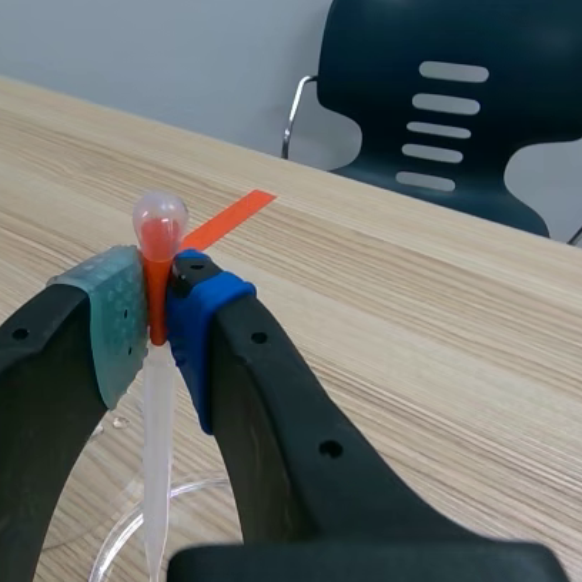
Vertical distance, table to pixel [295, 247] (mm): 0
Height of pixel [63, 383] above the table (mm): 136
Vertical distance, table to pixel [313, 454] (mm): 151
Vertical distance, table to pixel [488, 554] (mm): 162
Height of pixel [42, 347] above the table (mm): 147
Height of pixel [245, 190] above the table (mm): 0
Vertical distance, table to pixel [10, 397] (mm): 145
